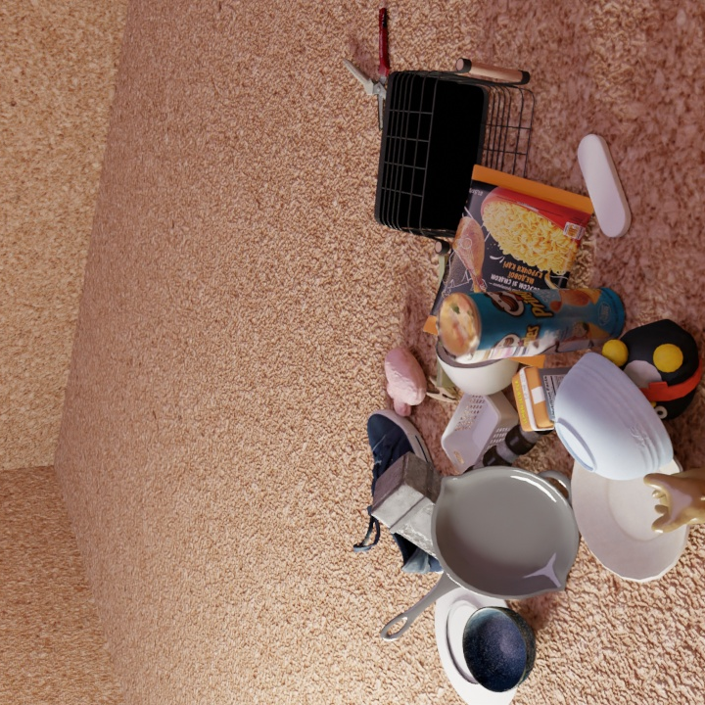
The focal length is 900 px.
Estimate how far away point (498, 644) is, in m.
1.197
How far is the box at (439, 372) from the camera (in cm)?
130.0
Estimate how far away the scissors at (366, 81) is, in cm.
150.3
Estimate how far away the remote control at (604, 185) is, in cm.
108.9
